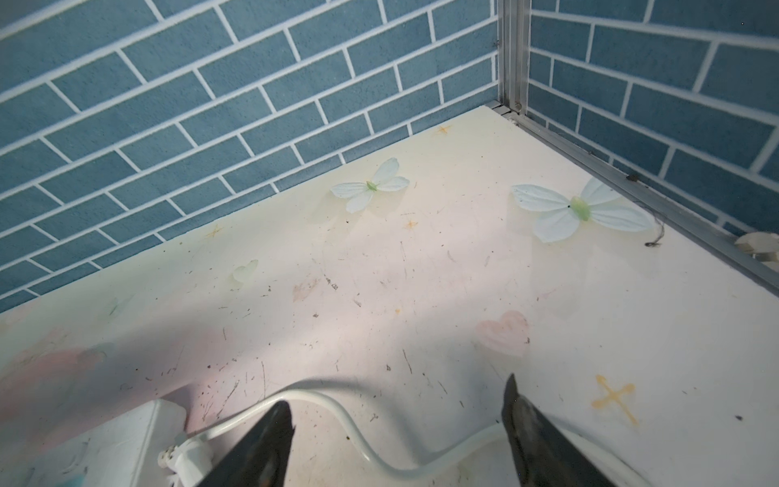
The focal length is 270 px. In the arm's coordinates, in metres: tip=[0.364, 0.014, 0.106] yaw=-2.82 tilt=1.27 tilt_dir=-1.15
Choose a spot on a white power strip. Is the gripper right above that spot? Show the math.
White power strip: at (109, 457)
Where the gripper would land: (445, 467)
Error right in the picture: about -0.231 m
Error up in the picture: about 0.009 m
Picture right, in the arm's axes = (cos(yaw), sin(yaw)) = (cos(-2.82), sin(-2.82)) = (-0.949, -0.316)
Picture up, in the arm's axes = (-sin(yaw), cos(yaw)) = (0.316, -0.949)
Move = error right * picture right + error up * picture up = -0.231 * (-0.949, -0.316) + 0.009 * (0.316, -0.949) = (0.222, 0.064) m
Goal = tip + move = (0.364, 0.014) + (0.222, 0.064) = (0.586, 0.078) m
Length of the move = sqrt(0.222^2 + 0.064^2) = 0.231 m
Lined up (within 0.02 m)? 0.231 >= 0.02, so no
